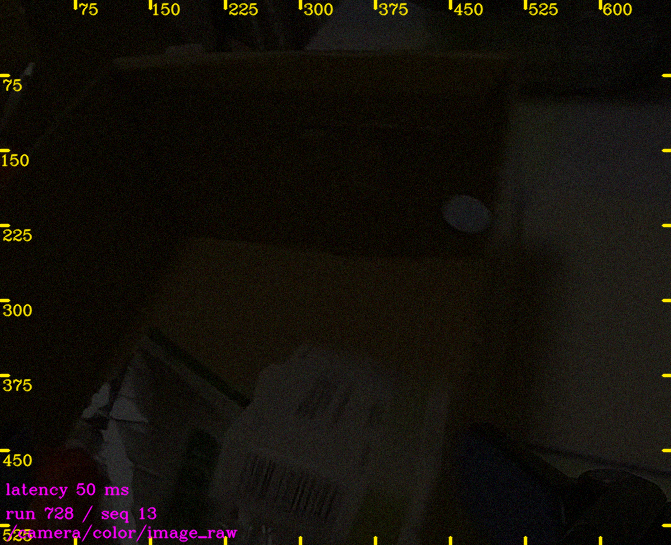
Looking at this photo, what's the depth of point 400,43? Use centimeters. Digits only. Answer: 59.3
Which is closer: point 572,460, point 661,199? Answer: point 572,460
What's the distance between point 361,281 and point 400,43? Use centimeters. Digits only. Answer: 24.9
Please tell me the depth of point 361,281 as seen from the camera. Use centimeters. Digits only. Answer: 42.8
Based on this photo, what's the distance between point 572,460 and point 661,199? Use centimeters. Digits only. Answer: 18.2
